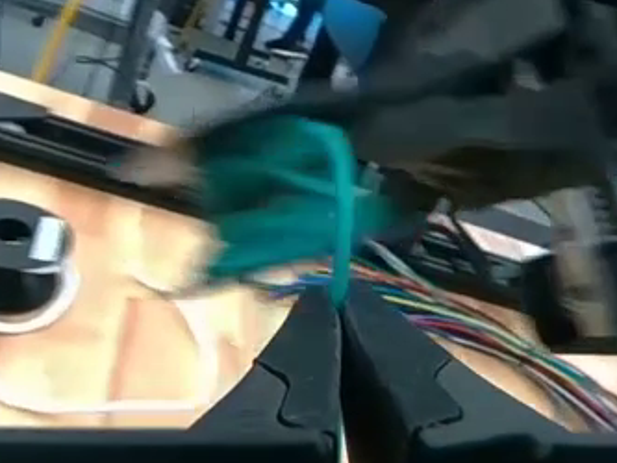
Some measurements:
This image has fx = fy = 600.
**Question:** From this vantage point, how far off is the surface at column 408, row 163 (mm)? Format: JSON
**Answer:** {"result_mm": 192}

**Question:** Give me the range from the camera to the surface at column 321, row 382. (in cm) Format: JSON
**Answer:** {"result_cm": 6.9}

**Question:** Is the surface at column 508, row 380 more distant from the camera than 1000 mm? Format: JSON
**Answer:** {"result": false}

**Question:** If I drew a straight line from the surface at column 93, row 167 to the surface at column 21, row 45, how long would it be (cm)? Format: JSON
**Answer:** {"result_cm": 257.4}

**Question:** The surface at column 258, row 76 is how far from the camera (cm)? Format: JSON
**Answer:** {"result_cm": 354.0}

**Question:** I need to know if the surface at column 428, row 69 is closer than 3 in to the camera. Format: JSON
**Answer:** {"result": false}

